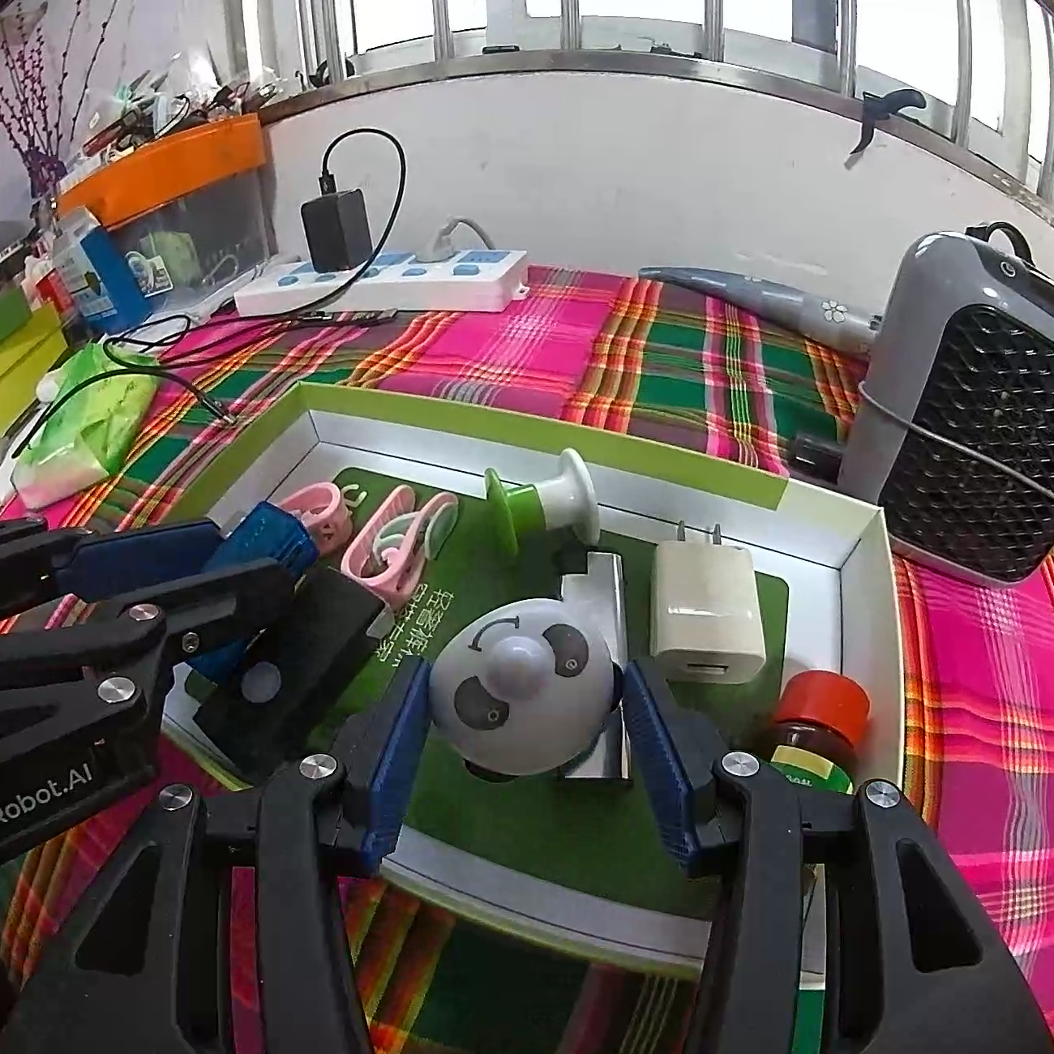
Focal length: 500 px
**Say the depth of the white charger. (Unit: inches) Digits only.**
5.1

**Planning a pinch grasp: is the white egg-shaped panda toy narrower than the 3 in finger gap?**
yes

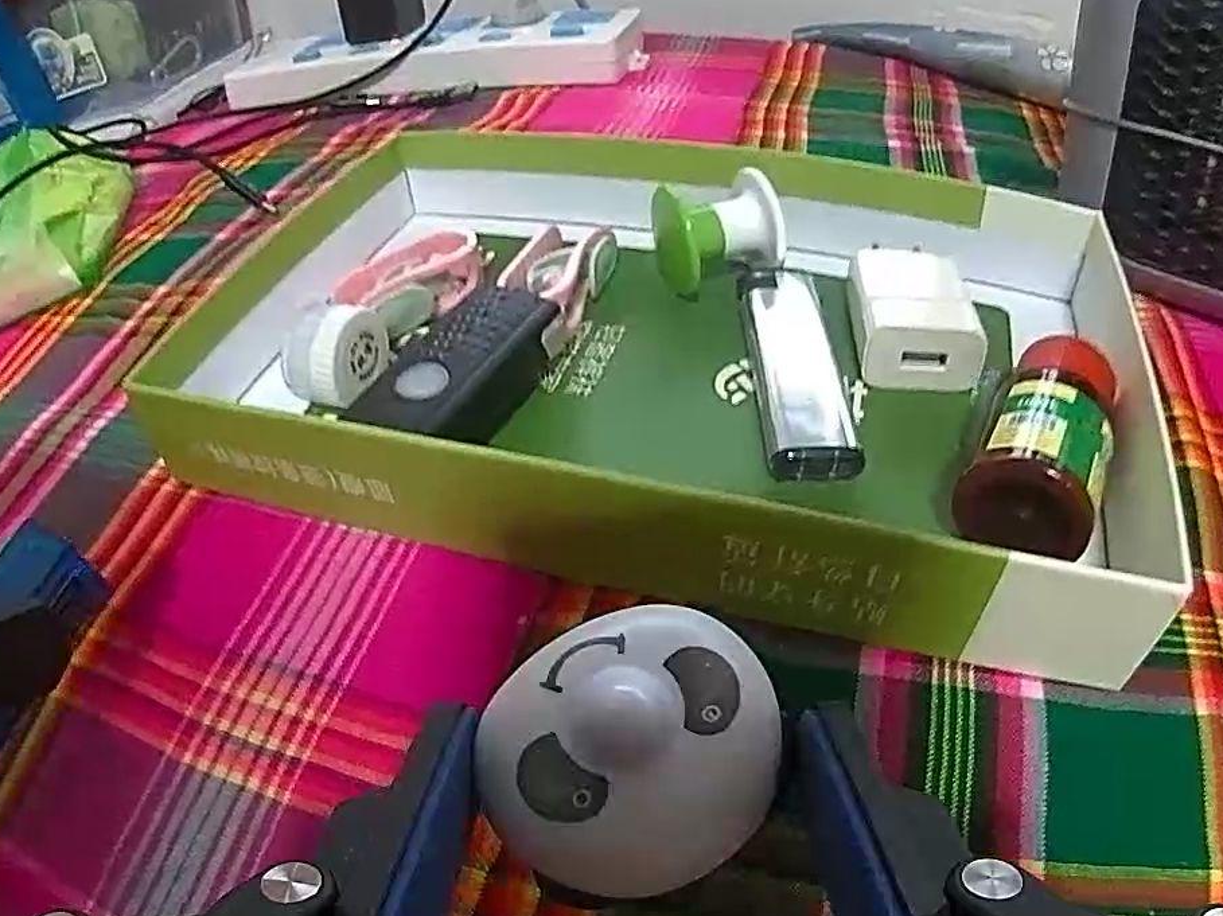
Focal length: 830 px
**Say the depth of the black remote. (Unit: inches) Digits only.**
7.3

